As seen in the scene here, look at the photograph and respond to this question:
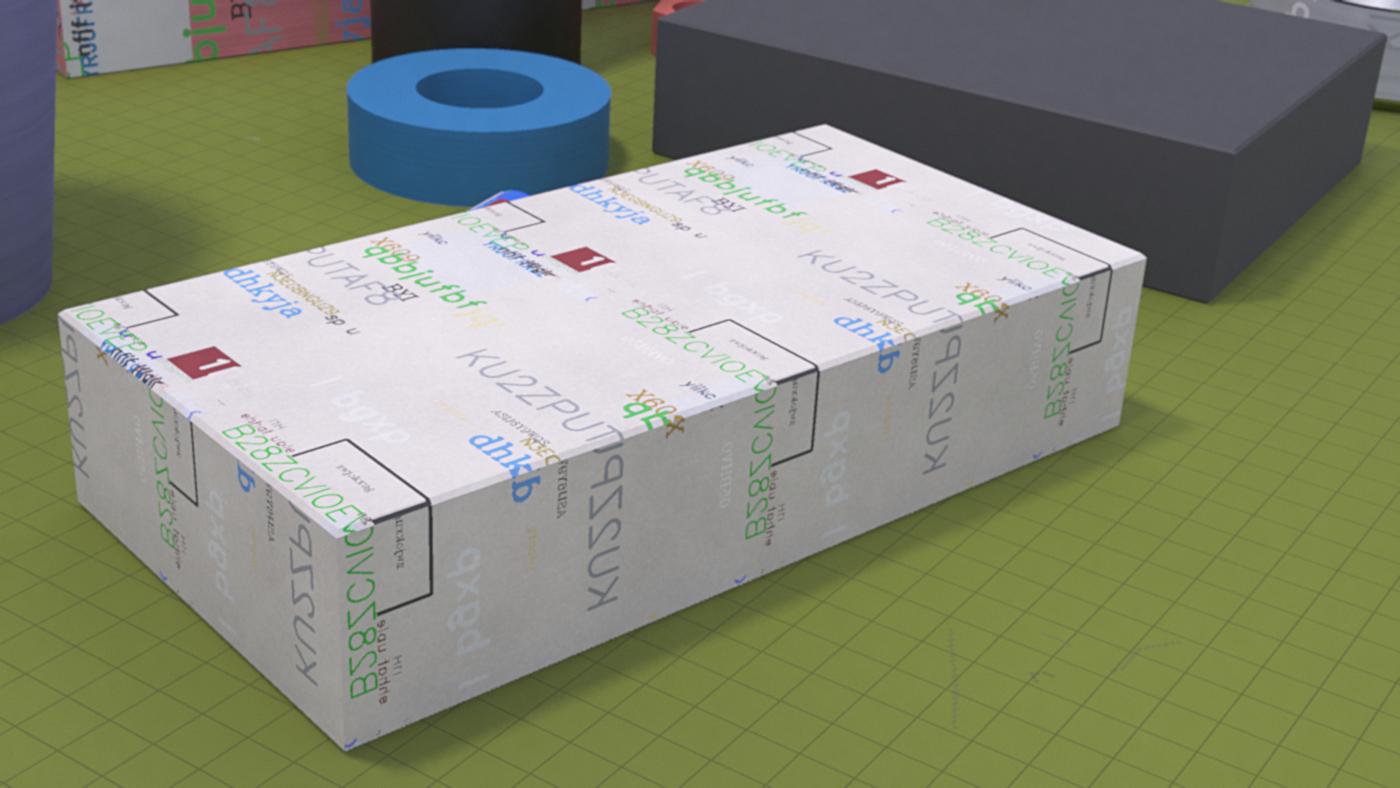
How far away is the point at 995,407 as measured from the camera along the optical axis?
1.158ft

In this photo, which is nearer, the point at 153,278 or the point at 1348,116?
the point at 153,278

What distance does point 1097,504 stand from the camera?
356 millimetres

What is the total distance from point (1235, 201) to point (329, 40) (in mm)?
277

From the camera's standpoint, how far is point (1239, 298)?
0.44 meters

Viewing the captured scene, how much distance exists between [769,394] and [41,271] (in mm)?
179

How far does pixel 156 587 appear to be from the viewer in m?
0.32

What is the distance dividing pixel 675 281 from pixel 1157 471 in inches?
3.91

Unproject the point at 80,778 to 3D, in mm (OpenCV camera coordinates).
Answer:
(-86, 53, 272)

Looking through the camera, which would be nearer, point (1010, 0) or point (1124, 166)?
point (1124, 166)

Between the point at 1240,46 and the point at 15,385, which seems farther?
the point at 1240,46

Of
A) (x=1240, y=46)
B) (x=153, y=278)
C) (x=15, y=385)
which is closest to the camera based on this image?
(x=15, y=385)

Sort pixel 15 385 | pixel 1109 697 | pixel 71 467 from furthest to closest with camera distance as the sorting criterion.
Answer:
pixel 15 385, pixel 71 467, pixel 1109 697

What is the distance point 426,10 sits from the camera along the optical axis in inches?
20.94

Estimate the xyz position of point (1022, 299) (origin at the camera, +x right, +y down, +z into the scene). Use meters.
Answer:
(0.057, -0.017, 0.346)

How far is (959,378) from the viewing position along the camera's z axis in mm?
342

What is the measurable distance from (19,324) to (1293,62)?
305 mm

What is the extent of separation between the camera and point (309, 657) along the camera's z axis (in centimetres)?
28.0

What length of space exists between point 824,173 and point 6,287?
0.548ft

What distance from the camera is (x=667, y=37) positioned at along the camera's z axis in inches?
19.41

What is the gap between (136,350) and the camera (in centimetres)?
30.9

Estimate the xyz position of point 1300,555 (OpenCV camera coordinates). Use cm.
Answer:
(10.5, 2.8, 34.3)
